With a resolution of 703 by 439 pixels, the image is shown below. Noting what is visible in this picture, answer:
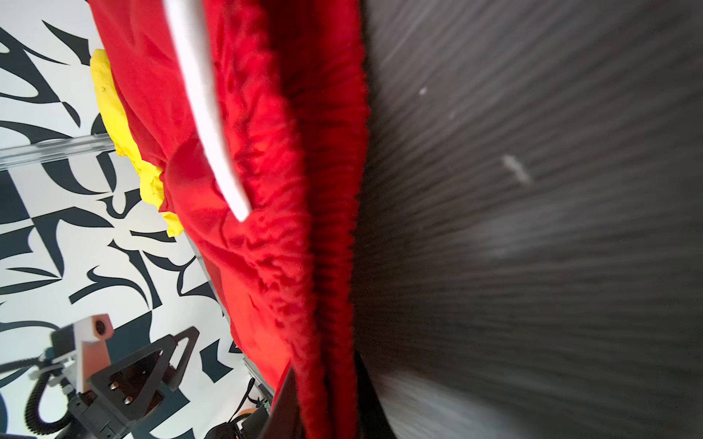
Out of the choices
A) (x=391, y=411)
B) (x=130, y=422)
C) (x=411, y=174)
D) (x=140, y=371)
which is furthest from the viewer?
(x=140, y=371)

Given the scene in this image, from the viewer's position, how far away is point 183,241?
30.13 inches

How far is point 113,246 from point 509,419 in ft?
2.96

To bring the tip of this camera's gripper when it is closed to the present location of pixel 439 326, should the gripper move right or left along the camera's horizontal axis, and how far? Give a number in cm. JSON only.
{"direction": "right", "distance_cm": 3.3}

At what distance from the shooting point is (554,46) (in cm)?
3.6

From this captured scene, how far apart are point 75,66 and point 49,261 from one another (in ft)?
1.46

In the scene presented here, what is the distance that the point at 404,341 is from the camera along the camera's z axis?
0.311 ft

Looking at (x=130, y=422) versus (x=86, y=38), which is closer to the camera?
(x=130, y=422)

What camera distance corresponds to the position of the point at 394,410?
0.12m

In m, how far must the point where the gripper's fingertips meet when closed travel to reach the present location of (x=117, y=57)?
0.23

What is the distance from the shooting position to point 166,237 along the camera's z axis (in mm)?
744

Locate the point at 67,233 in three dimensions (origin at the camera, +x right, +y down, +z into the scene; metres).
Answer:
(-0.702, 0.030, 0.640)

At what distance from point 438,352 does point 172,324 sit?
83.7 centimetres

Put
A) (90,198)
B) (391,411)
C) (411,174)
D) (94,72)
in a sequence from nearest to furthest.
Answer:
(411,174) → (391,411) → (94,72) → (90,198)

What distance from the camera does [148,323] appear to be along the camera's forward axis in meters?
0.68

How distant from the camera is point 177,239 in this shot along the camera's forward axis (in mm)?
759

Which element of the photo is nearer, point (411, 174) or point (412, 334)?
point (411, 174)

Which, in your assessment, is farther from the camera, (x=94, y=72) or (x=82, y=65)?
(x=82, y=65)

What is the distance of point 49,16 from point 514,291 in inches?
28.43

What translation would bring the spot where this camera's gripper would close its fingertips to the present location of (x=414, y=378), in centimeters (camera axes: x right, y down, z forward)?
(3.2, 0.8, 0.4)

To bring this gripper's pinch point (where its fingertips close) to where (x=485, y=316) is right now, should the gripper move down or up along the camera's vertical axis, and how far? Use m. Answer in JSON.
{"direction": "up", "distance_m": 0.028}

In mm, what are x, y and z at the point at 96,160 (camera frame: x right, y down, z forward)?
(-686, -163, 703)

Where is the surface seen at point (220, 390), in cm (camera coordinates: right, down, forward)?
(-34.4, 46.9, 72.8)

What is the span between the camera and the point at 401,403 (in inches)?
4.50

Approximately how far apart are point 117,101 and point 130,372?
0.44 meters

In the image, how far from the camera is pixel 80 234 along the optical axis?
652 millimetres
